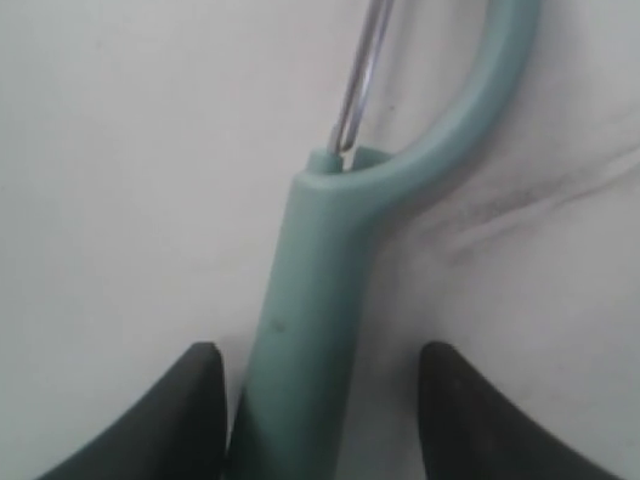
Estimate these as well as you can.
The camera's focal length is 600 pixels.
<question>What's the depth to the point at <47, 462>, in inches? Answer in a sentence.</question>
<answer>The range from the camera to the point at <47, 462> is 5.3 in.</answer>
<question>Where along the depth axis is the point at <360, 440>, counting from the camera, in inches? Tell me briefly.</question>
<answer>The point at <360, 440> is at a depth of 5.0 in.</answer>
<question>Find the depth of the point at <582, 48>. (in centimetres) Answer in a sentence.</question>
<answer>The estimated depth of the point at <582, 48> from the camera is 10.8 cm.</answer>
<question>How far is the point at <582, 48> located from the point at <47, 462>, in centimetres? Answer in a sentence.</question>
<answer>The segment joining the point at <582, 48> and the point at <47, 462> has a length of 13.8 cm.</answer>
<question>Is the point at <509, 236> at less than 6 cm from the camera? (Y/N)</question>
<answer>N</answer>
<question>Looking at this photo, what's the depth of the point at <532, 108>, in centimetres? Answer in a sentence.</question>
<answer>The estimated depth of the point at <532, 108> from the camera is 11.0 cm.</answer>
